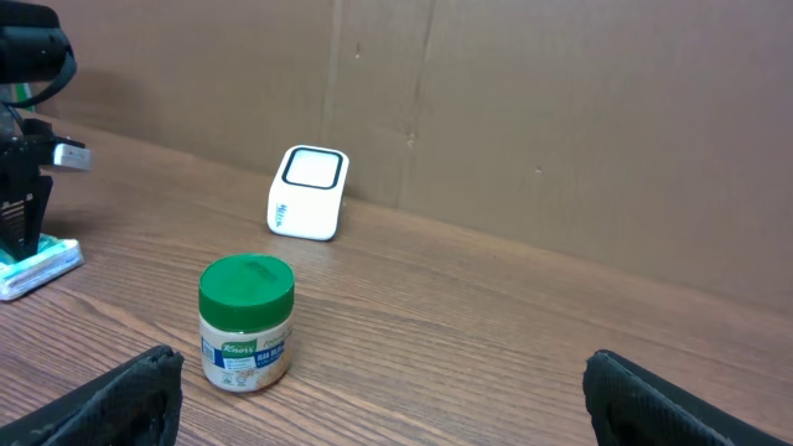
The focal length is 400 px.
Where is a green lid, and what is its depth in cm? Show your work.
Position in the image: (245, 290)
Edge pixels: (200, 292), (293, 292)
Size in pixels = 293 - 200 = 93 px
Actual size: about 5.9 cm
Distance = focal length * actual size / size in pixels = 400 * 5.9 / 93 = 25.4 cm
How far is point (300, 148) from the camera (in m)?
0.568
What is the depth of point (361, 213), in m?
0.625
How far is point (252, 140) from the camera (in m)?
0.702
